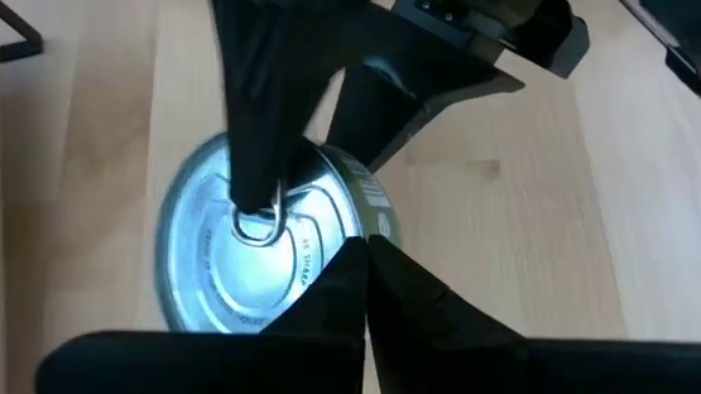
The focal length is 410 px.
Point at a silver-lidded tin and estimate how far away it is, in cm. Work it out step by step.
Pixel: (230, 279)
Edges: (157, 283), (354, 160)
Size in pixels = √((354 - 157)² + (283 - 160)²) = 232 px
Physical size ≈ 7.1 cm
Distance = focal length · physical size / size in pixels = 410 · 7.1 / 232 = 12.5 cm
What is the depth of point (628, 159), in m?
0.212
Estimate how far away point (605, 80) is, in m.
0.225
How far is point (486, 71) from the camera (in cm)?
12.5
